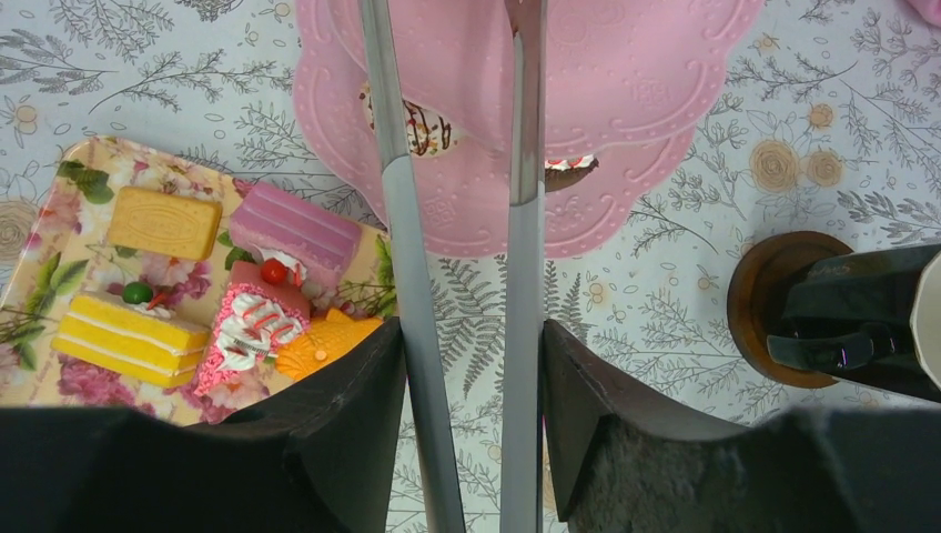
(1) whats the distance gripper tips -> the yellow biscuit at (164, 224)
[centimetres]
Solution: 22.6
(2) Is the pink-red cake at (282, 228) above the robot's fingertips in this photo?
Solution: yes
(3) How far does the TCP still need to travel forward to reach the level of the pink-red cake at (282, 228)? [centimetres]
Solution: 10.5
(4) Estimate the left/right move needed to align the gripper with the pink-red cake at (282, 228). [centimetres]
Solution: left by 10.5
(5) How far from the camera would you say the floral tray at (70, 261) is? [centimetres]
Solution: 27.8
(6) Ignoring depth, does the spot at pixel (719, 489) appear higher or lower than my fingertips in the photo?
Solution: lower
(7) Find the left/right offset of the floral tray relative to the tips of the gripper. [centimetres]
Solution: left by 23.7
